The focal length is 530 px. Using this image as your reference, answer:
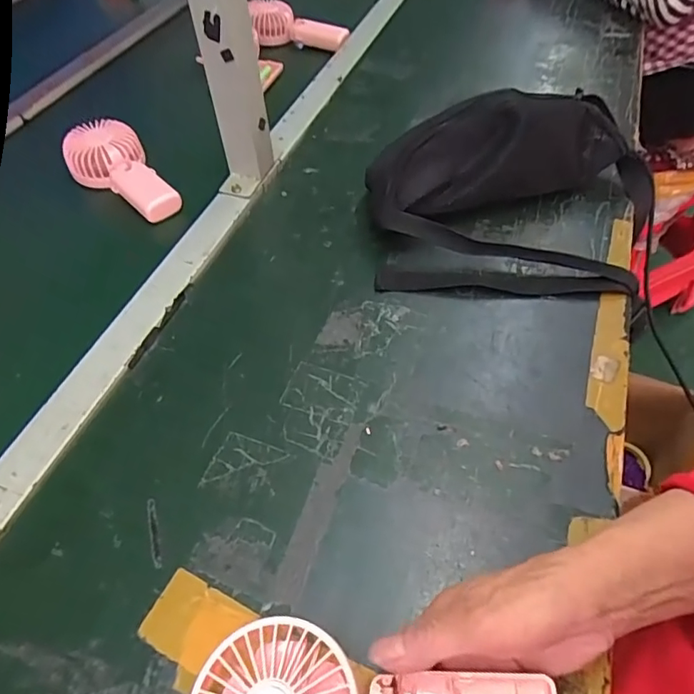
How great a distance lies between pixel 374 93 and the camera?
73.2cm

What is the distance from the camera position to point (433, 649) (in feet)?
0.86

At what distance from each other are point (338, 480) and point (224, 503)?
84 mm

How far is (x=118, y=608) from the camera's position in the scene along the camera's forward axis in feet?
1.12

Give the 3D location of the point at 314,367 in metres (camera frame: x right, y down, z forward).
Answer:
(-0.028, 0.017, 0.452)

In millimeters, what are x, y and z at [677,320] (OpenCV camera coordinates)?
(817, -66, 1304)

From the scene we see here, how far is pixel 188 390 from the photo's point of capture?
0.45 m

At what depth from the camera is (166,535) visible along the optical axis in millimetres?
368

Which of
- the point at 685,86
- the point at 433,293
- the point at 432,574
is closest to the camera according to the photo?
the point at 432,574

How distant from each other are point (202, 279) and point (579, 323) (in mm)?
351

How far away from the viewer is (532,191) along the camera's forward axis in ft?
1.80

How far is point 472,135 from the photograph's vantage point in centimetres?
52.2

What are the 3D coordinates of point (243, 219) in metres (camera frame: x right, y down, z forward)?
(-0.112, -0.138, 0.573)

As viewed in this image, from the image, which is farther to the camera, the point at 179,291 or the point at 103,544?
the point at 179,291

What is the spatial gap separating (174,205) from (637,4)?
760 mm

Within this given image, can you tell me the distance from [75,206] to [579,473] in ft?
1.96

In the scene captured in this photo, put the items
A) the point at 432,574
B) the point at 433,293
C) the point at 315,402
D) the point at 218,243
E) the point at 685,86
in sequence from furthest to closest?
1. the point at 685,86
2. the point at 218,243
3. the point at 433,293
4. the point at 315,402
5. the point at 432,574

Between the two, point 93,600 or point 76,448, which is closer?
point 93,600

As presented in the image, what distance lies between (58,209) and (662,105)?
38.40 inches

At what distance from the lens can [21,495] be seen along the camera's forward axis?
1.267 feet

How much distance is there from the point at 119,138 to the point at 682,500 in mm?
646

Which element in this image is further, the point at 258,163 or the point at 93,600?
the point at 258,163

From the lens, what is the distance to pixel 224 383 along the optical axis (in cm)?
45.0
